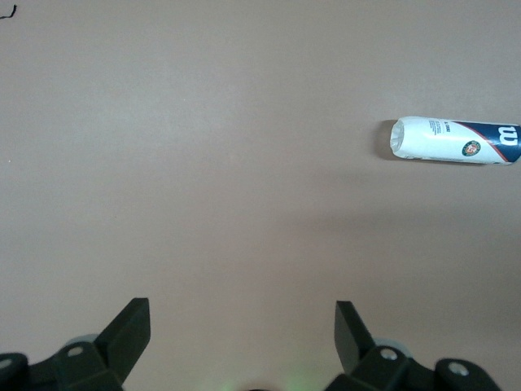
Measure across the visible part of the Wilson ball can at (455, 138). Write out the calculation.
Actual size ≈ 6.9 cm
Endpoints: (454, 161), (457, 121)
Apparent size = √((457 − 454)² + (161 − 121)²) = 40 px
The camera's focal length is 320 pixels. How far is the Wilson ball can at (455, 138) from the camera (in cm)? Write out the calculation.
Depth = focal length × actual size ÷ apparent size = 320 × 6.9 ÷ 40 = 55.2 cm
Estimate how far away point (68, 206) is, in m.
0.637
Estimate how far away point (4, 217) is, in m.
0.642
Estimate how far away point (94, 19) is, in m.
0.576
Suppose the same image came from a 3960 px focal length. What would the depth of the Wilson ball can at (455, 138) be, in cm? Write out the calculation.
Depth = focal length × actual size ÷ apparent size = 3960 × 6.9 ÷ 40 = 683.1 cm
